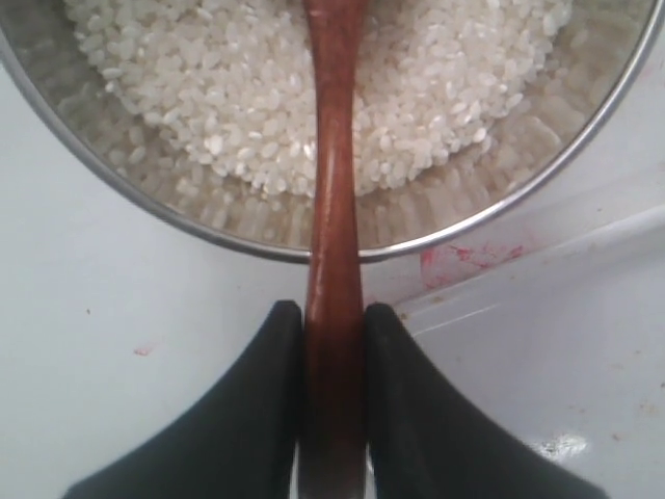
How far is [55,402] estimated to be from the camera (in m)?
0.20

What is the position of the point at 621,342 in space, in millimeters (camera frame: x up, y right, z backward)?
(-47, 117, -209)

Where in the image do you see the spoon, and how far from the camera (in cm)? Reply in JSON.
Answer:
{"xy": [335, 207], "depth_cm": 10.6}

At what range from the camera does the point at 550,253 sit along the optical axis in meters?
0.20

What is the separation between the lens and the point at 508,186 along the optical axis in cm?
11.1

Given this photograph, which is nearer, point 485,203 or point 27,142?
point 485,203

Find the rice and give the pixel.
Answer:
(228, 105)

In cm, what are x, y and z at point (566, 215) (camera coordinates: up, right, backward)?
(0.4, 8.8, -19.3)

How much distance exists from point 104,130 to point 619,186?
0.577 feet

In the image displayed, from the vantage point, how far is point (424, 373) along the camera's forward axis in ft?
0.29

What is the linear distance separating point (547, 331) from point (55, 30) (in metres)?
0.19

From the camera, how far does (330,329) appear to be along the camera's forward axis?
106 mm

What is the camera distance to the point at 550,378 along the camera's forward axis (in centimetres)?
21.0

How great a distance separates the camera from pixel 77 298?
18.7 centimetres

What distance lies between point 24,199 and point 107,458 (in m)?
0.11

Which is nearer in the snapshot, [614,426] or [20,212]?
[20,212]

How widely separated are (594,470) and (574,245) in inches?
4.10

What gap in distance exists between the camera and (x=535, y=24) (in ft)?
0.41

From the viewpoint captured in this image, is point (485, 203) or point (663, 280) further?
point (663, 280)
